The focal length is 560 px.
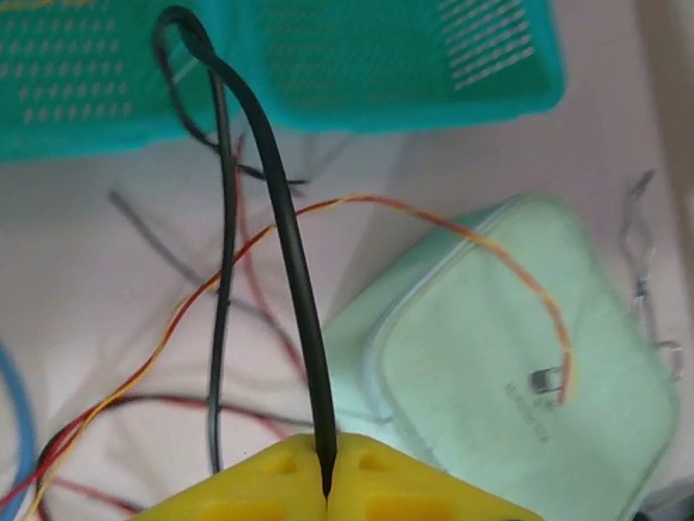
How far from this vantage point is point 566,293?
436 mm

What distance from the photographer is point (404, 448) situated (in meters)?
0.361

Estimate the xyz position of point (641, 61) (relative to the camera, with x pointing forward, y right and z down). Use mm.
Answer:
(661, 345, -234)

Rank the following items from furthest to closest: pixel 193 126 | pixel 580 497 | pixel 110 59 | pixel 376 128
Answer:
1. pixel 580 497
2. pixel 110 59
3. pixel 376 128
4. pixel 193 126

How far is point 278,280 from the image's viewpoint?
0.418 meters

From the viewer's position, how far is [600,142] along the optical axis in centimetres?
60.9

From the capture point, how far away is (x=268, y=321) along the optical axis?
1.346ft

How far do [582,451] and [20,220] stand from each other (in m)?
0.428

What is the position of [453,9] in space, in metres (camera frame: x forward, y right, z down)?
(0.490, 0.094, -0.222)

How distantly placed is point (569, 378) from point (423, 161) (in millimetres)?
215

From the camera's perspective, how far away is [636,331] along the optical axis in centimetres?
46.4

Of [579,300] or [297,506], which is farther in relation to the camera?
[579,300]

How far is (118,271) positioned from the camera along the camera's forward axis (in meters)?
0.365

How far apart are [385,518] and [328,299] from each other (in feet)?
1.193

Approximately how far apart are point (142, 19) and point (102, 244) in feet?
0.512

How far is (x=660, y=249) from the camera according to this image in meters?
0.635

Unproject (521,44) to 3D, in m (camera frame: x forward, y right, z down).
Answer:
(0.448, 0.139, -0.173)

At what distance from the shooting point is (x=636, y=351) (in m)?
0.462

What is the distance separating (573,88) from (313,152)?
0.325 meters

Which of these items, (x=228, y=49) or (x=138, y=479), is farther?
(x=138, y=479)

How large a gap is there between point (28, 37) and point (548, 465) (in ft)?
1.520

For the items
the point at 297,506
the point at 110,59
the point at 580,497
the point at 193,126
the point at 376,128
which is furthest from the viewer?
the point at 580,497

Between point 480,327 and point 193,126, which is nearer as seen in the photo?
point 193,126
